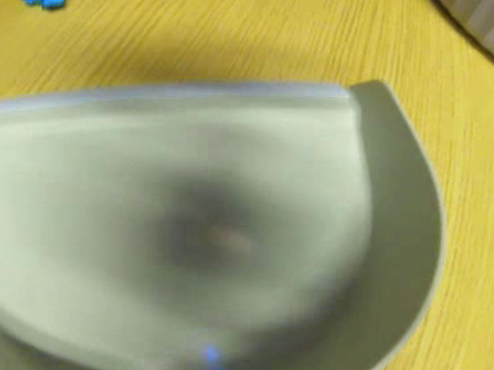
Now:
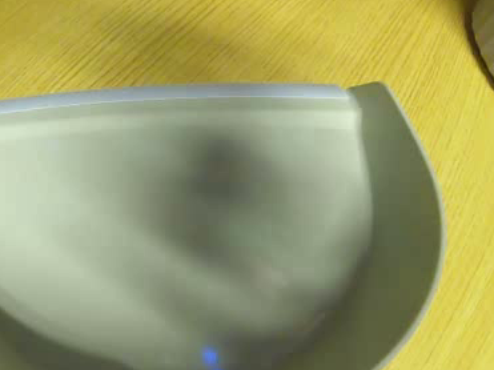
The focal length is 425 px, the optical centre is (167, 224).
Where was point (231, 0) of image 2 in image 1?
[174, 7]
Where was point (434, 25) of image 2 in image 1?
out of view
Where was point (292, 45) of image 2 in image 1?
[255, 42]
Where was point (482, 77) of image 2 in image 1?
[462, 39]
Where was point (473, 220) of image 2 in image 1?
out of view
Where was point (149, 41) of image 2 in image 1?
[93, 67]
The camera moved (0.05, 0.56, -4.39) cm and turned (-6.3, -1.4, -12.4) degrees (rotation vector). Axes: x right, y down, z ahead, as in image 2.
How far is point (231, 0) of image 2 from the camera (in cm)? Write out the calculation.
Match in image 1: (174, 7)
Lens distortion: too large to triangulate
Depth ≈ 26.2 cm
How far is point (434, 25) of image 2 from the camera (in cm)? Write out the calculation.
Match in image 1: out of view, so can't triangulate
Depth ≈ 26.1 cm
